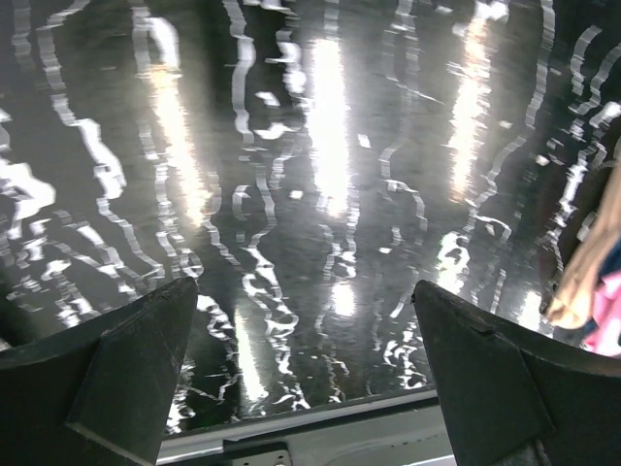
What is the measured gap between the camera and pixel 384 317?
35.2 cm

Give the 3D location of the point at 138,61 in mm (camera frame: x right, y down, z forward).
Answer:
(-98, -98, 210)

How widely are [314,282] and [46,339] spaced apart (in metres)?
0.239

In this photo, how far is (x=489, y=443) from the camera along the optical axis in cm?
9.0

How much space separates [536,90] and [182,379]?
14.72 inches

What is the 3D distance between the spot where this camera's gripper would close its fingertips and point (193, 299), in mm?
44

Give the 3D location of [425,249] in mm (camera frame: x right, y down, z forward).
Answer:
(94, 10, 315)

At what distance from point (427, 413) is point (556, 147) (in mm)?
326

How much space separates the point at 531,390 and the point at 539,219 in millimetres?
289

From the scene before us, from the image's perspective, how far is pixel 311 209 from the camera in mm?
278

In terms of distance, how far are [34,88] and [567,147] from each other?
35.6 centimetres

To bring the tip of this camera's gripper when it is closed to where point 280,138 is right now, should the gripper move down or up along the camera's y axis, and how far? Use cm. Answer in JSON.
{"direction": "up", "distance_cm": 8.3}

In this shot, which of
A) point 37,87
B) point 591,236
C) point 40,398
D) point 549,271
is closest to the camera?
point 40,398

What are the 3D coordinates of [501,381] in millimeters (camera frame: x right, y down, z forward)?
(43, 33, 85)

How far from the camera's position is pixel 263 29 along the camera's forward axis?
0.211m

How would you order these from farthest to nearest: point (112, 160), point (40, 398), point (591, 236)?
1. point (591, 236)
2. point (112, 160)
3. point (40, 398)

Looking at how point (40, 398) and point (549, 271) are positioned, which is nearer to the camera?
point (40, 398)

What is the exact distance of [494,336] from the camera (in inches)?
3.54

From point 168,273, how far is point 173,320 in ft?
0.576

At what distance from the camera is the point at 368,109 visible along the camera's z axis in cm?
24.5

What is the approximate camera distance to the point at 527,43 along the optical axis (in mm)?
237

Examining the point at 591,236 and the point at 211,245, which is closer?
the point at 211,245

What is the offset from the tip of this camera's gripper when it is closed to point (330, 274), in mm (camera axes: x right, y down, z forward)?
(17, 12, 164)

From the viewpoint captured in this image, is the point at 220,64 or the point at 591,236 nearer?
the point at 220,64

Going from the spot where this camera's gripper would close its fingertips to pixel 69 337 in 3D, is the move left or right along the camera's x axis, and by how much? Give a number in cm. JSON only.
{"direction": "left", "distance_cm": 5.4}

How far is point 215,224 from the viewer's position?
273 millimetres

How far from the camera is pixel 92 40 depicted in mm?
201
